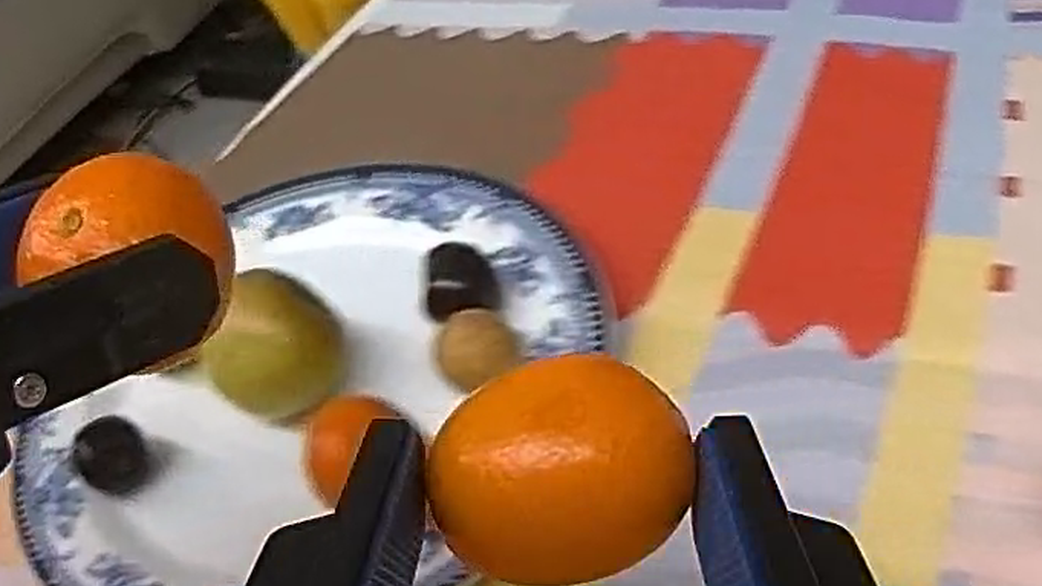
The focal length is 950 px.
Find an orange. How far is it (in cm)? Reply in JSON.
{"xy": [563, 465], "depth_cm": 11.1}
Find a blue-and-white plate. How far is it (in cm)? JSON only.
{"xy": [123, 563], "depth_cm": 25.5}
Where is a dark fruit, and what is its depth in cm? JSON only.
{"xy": [462, 280], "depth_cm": 31.1}
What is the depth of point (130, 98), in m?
2.139
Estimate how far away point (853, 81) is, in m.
0.395
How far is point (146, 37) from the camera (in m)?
2.011
